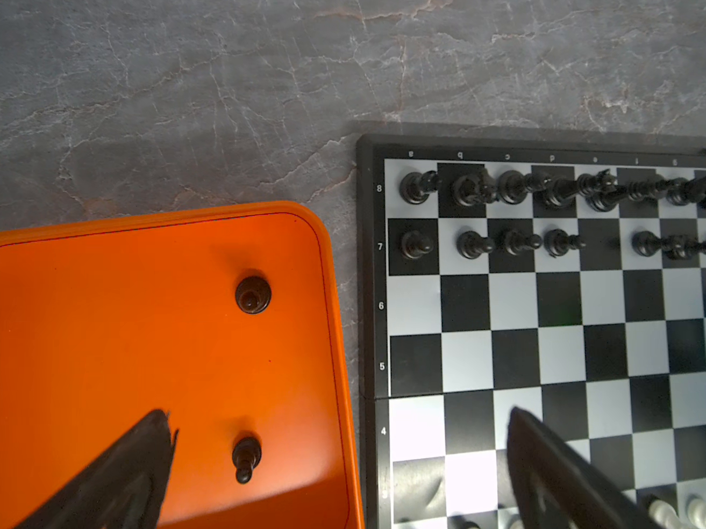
**If the black pawn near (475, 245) is the target, is a leftward correction in the camera view the wrong move?
A: yes
B: no**
A

**Which way should the gripper drift, left or right, to steer clear of the board near (607, 339)?
A: left
B: right**
A

